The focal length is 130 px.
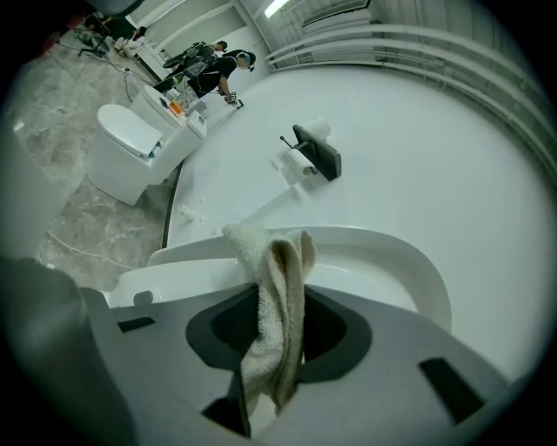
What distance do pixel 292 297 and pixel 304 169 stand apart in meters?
0.35

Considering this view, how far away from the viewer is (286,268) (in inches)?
3.35

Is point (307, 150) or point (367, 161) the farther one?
point (307, 150)

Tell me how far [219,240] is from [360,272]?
19.2cm

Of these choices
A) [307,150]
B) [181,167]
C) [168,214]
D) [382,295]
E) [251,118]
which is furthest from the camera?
[181,167]

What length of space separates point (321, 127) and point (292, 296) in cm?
56.3

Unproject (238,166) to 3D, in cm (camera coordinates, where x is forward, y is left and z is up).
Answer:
(67.8, 23.5, 29.8)

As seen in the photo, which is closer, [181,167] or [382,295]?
[382,295]

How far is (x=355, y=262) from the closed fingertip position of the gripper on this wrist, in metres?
0.13

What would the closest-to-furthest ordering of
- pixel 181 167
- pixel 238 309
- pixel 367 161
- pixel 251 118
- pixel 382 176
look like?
pixel 238 309
pixel 382 176
pixel 367 161
pixel 251 118
pixel 181 167

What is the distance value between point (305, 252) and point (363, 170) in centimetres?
42.6

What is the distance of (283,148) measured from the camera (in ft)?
1.92

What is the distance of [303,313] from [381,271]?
153mm

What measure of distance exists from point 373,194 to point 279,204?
30.1cm

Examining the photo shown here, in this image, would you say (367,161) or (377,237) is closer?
(377,237)

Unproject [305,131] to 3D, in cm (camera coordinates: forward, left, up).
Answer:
(41.7, -9.1, 32.0)

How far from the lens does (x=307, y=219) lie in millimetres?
392

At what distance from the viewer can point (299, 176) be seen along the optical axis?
0.39 m

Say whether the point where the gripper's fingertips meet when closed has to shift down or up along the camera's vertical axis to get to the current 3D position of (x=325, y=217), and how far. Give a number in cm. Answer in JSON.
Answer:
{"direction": "up", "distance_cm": 6.3}

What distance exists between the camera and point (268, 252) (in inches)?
3.37

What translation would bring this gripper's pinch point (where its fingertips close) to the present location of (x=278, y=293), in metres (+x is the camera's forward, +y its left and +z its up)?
(-0.025, -0.005, 0.004)

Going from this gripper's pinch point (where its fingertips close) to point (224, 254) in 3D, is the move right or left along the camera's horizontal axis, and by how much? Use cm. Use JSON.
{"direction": "left", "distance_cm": 6.2}

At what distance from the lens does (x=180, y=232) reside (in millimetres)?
670

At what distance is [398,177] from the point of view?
319 millimetres

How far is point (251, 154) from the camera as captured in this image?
2.216 ft

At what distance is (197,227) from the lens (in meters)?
0.61

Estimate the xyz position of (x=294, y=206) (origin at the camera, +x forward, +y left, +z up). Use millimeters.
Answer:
(428, -46, 49)
